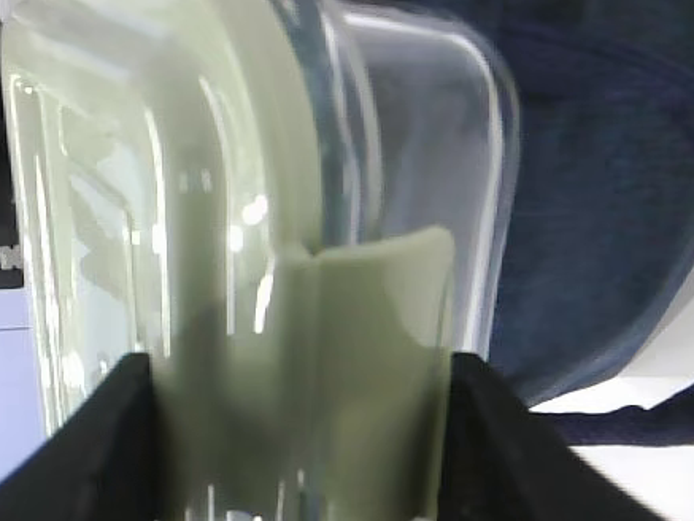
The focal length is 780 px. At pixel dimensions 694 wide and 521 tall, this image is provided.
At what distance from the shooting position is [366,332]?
90 millimetres

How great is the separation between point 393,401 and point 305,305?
0.018 meters

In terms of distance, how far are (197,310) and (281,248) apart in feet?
0.051

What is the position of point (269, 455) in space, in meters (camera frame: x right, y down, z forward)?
(-0.009, 0.023, 0.093)

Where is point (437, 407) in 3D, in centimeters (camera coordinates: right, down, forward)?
(1.2, 2.0, 10.5)

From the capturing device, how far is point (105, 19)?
108 mm

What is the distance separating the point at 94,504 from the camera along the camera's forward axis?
79mm

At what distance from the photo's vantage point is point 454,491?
10.3cm

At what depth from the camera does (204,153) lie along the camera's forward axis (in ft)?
0.294

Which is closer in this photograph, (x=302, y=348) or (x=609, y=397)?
(x=302, y=348)

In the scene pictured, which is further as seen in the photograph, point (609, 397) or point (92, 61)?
point (609, 397)

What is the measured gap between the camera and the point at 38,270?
154 mm

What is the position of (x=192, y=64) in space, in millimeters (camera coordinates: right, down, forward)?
(-18, -23, 90)

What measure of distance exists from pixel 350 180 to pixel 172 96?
2.3cm

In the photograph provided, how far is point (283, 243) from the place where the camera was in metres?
0.086

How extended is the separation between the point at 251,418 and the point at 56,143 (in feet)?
0.222

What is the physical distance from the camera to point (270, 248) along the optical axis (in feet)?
0.282

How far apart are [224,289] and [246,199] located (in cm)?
1.2

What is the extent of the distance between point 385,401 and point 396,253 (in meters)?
0.018

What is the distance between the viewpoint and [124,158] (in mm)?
102

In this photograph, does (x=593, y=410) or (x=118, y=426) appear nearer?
(x=118, y=426)
